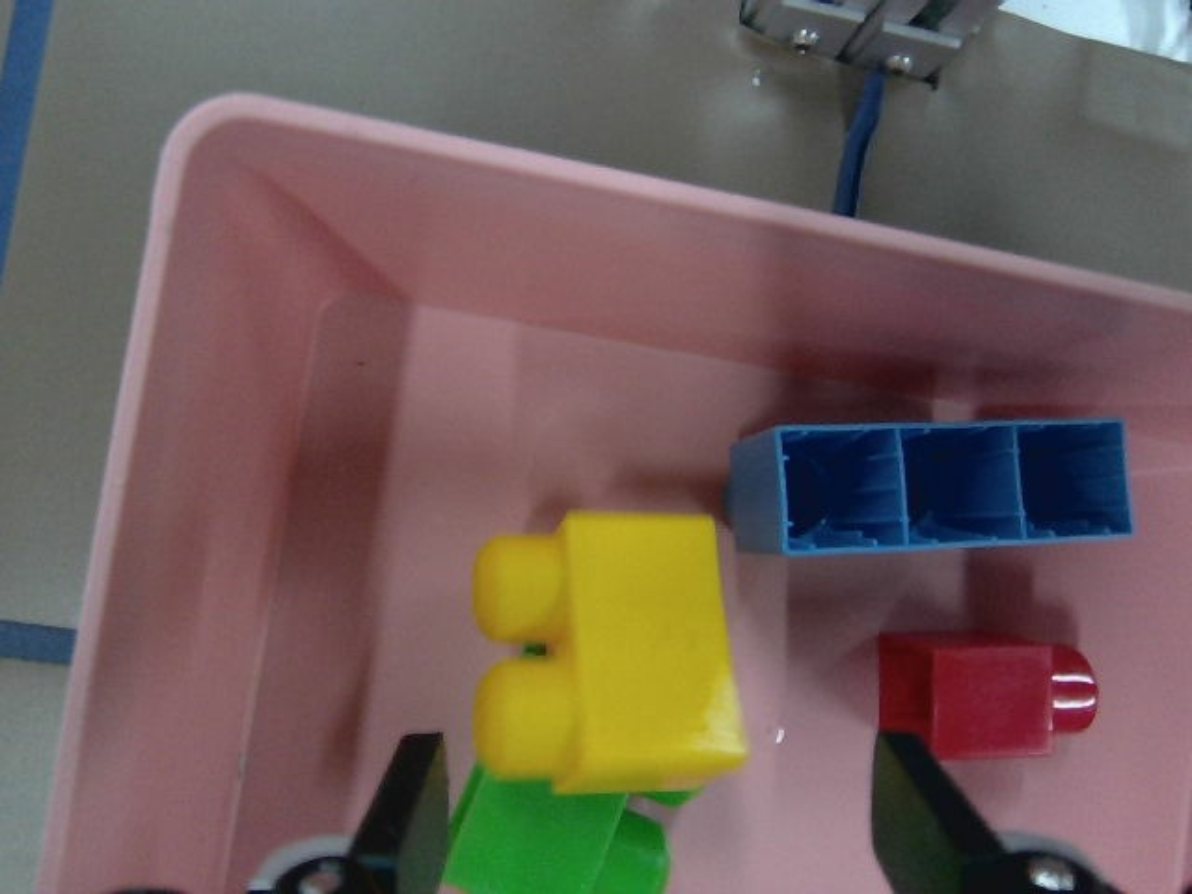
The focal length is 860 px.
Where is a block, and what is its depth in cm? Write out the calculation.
Position in the image: (626, 706)
Edges: (610, 514), (610, 790)
Size in the image = 790 − 514 = 276 px
Actual size ≈ 6.3 cm
Distance = focal length × actual size / size in the image = 860 × 6.3 / 276 = 19.6 cm
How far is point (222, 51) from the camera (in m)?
0.253
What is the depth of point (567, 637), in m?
0.200
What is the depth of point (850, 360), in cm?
25.0
